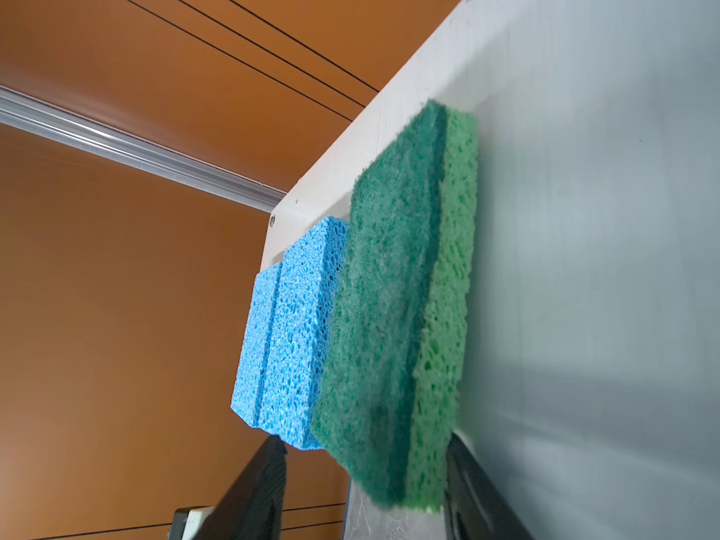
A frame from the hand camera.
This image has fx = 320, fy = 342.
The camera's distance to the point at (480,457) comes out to 3.8 inches.
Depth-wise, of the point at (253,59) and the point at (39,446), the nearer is the point at (253,59).
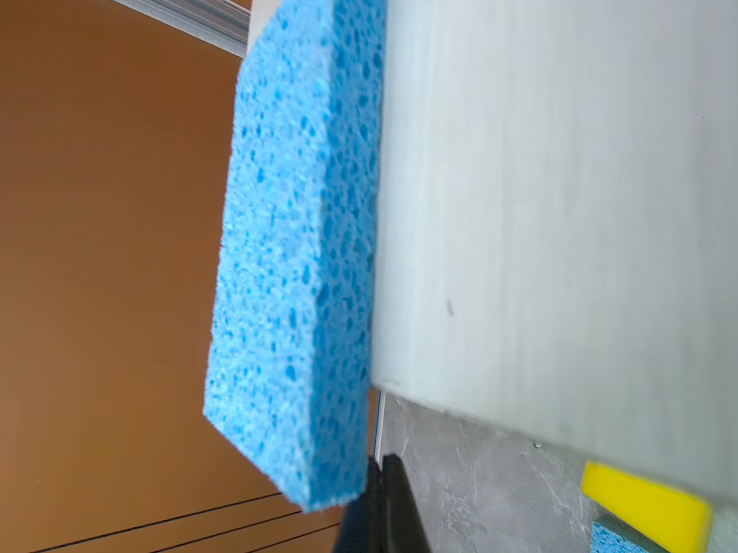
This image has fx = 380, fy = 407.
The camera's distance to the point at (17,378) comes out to 16.7 inches.
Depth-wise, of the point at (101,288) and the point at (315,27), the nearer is the point at (315,27).
